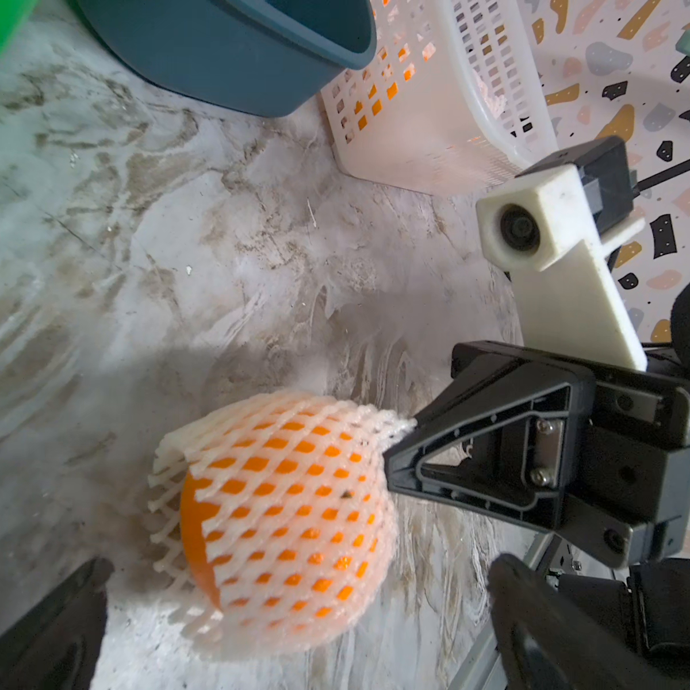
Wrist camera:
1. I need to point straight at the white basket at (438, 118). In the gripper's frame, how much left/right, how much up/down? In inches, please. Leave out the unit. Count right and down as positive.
3.2, -4.0
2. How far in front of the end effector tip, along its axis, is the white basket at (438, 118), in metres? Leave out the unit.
0.191
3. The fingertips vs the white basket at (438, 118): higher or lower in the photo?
lower
